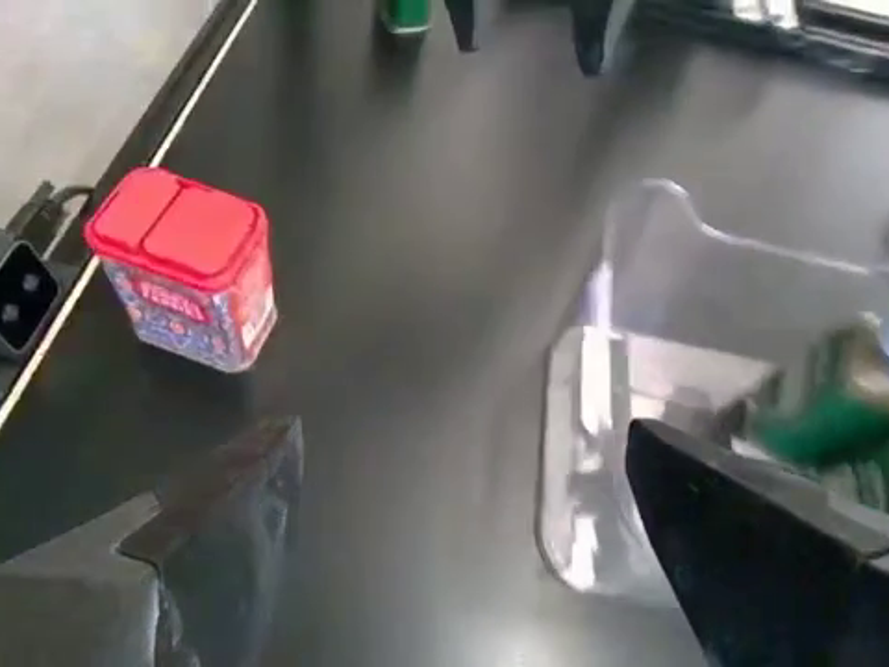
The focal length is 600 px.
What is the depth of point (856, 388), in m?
0.253
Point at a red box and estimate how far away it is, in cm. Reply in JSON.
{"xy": [184, 269], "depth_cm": 24.9}
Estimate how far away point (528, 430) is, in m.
0.322
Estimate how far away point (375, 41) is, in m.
0.481
